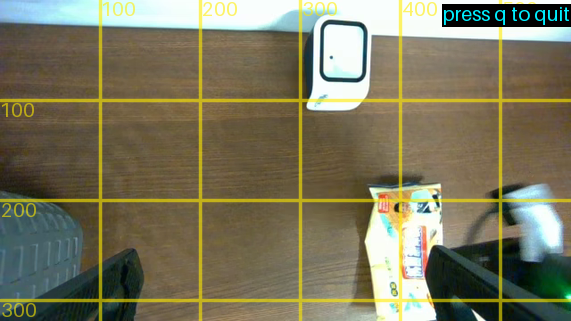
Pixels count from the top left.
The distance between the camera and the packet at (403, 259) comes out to 18 inches.
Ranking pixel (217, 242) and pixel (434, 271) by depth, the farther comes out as pixel (217, 242).
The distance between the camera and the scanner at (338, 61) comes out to 17 inches.
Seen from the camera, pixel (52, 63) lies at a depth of 16 inches.
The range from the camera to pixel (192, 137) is 17 inches.
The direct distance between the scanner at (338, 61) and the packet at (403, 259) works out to 13 inches.
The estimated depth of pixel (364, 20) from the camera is 17 inches.
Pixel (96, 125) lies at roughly 16 inches from the camera.
